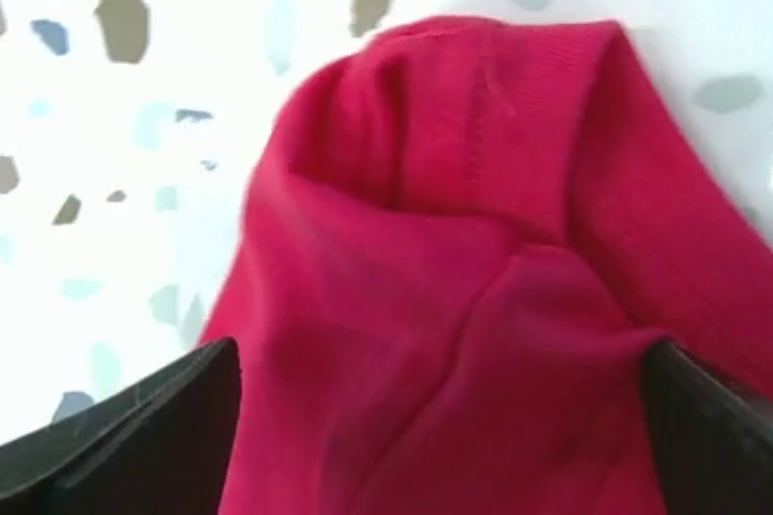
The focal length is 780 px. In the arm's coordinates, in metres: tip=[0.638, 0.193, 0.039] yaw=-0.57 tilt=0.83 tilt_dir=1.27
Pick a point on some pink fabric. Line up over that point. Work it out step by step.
Pink fabric: pixel (484, 214)
Going straight down, the gripper lands at: (438, 351)
Offset right in the picture ≈ 0.009 m
Offset up in the picture ≈ 0.026 m
Picture right, in the arm's axes = (cos(yaw), sin(yaw)) = (cos(-0.57), sin(-0.57)) = (0.842, -0.540)
Picture up, in the arm's axes = (-sin(yaw), cos(yaw)) = (0.540, 0.842)
Move = offset right × picture right + offset up × picture up = 0.009 × (0.842, -0.540) + 0.026 × (0.540, 0.842) = (0.022, 0.017) m
New position = tip + move = (0.638, 0.193) + (0.022, 0.017) = (0.660, 0.210) m
Distance to move = √(0.022² + 0.017²) = 0.028 m
Lined up before the move (within 0.02 m)? 0.028 ≥ 0.02, so no
